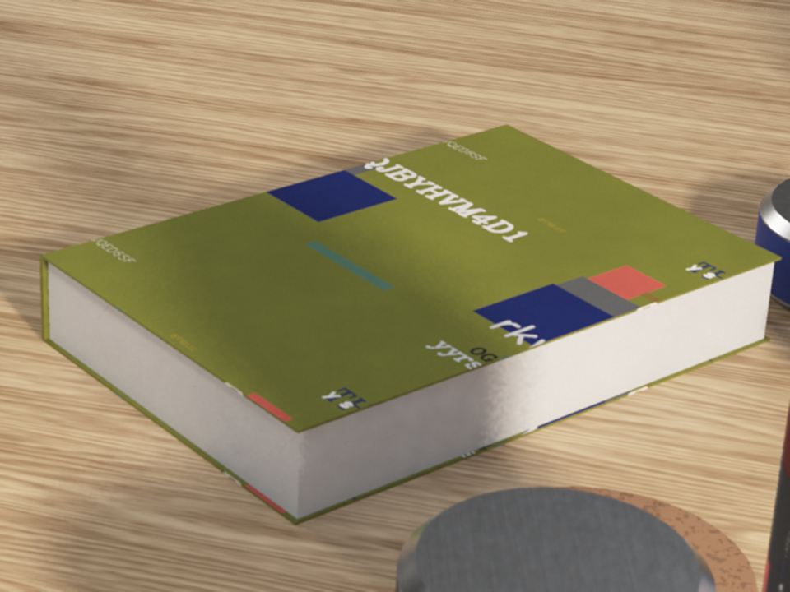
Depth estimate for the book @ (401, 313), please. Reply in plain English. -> The depth is 31.5 in.
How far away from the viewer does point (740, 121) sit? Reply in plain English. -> The camera is 42.1 in from point (740, 121).
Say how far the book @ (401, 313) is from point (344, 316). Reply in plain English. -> That's roughly 0.8 in.
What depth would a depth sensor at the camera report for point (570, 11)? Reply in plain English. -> Depth: 47.1 in.
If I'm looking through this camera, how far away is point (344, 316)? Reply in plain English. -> It's roughly 31.3 in from the lens.
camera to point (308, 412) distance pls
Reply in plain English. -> 28.9 in, roughly.
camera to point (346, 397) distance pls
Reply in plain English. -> Approximately 29.3 in.
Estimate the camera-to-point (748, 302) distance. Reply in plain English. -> About 33.7 in from the camera.
